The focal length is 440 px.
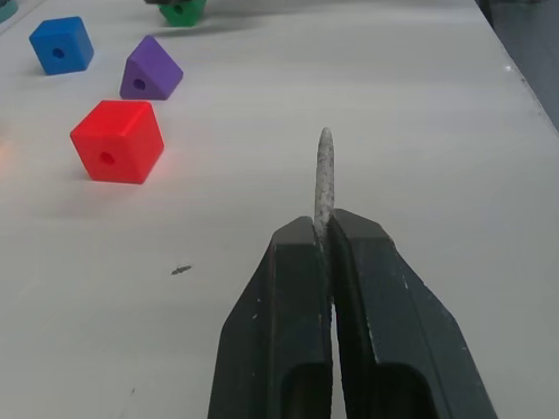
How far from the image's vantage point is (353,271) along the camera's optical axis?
73mm

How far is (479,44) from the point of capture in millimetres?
278

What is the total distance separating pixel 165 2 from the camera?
31.7 cm

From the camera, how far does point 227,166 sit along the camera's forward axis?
215mm

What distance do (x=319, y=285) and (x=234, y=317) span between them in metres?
0.01

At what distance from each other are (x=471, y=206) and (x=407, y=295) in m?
0.13

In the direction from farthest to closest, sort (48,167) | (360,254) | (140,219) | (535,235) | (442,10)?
(442,10), (48,167), (140,219), (535,235), (360,254)

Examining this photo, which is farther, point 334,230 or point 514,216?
point 514,216

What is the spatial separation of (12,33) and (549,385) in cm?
45.1

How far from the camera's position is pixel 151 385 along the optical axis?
5.63 inches

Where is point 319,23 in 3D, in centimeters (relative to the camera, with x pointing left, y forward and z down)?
(-3.0, 32.3, -13.9)

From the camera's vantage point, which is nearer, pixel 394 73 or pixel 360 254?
pixel 360 254

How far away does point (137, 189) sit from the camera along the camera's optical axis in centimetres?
21.1

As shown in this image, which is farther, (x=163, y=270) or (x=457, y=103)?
(x=457, y=103)

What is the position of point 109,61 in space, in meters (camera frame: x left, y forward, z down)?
(0.122, 0.313, -0.106)

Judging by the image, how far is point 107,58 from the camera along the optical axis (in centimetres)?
31.5

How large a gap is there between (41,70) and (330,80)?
212mm

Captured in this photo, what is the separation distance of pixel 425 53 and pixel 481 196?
0.431ft

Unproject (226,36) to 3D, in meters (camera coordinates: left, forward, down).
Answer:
(0.039, 0.320, -0.127)

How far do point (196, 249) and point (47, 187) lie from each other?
95mm

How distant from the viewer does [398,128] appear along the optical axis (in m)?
0.22

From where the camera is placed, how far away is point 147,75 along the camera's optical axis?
253 millimetres

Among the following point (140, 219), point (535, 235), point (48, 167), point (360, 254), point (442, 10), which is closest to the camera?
point (360, 254)
